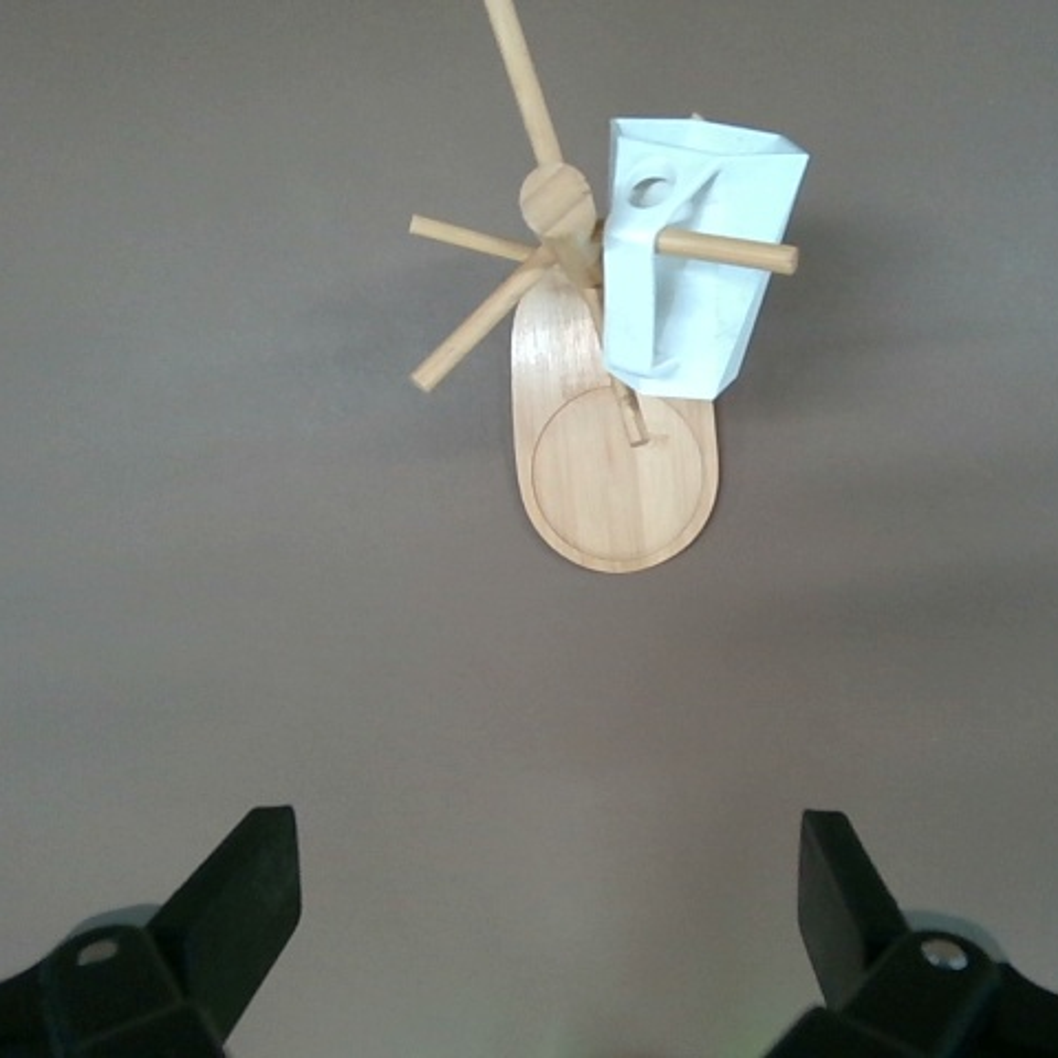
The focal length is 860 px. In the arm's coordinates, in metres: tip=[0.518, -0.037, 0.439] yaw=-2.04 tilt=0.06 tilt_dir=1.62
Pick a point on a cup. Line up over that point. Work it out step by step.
Cup: at (702, 265)
Where the gripper would land: (621, 553)
Offset right in the picture ≈ 0.042 m
Offset up in the picture ≈ 0.148 m
Picture right, in the arm's axes = (cos(yaw), sin(yaw)) = (cos(-2.04), sin(-2.04)) = (-0.452, -0.892)
Picture up, in the arm's axes = (-sin(yaw), cos(yaw)) = (0.892, -0.452)
Move = offset right × picture right + offset up × picture up = 0.042 × (-0.452, -0.892) + 0.148 × (0.892, -0.452) = (0.113, -0.104) m
Target = tip + move = (0.518, -0.037) + (0.113, -0.104) = (0.631, -0.141) m
Distance to move = √(0.113² + (-0.104)²) = 0.154 m
Lined up before moving (within 0.02 m)? 0.154 ≥ 0.02, so no
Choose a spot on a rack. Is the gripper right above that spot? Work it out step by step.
Rack: at (607, 474)
Where the gripper would land: (621, 553)
Offset right in the picture ≈ -0.009 m
Offset up in the picture ≈ 0.055 m
Picture right, in the arm's axes = (cos(yaw), sin(yaw)) = (cos(-2.04), sin(-2.04)) = (-0.452, -0.892)
Picture up, in the arm's axes = (-sin(yaw), cos(yaw)) = (0.892, -0.452)
Move = offset right × picture right + offset up × picture up = -0.009 × (-0.452, -0.892) + 0.055 × (0.892, -0.452) = (0.053, -0.017) m
Target = tip + move = (0.518, -0.037) + (0.053, -0.017) = (0.571, -0.054) m
Distance to move = √(0.053² + (-0.017)²) = 0.056 m
Lined up (within 0.02 m)? 0.056 ≥ 0.02, so no
